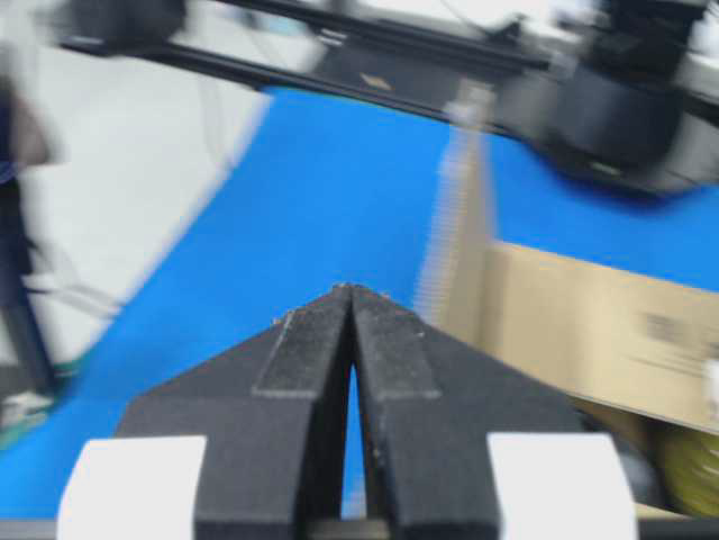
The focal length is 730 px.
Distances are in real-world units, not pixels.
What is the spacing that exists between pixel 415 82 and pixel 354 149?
167 mm

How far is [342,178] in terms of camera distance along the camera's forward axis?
0.669 meters

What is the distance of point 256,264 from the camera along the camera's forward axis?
575mm

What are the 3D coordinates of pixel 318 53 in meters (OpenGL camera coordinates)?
(-0.044, 0.274, -0.881)

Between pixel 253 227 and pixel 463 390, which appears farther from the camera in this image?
pixel 253 227

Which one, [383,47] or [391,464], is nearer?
[391,464]

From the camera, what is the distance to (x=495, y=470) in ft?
0.260

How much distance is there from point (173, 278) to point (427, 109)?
1.139 feet

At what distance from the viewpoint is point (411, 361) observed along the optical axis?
110mm

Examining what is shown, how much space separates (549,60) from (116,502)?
2.820ft

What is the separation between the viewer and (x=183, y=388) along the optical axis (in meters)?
0.100

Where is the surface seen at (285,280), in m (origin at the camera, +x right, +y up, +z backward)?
(-0.053, 0.000, -0.563)

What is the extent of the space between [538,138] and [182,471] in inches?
27.09

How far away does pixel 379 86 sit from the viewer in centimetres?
81.7

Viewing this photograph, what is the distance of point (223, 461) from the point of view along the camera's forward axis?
3.19 inches

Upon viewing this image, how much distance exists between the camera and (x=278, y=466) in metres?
0.081

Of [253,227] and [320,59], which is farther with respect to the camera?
[320,59]

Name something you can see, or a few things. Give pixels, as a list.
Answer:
- box (584, 326)
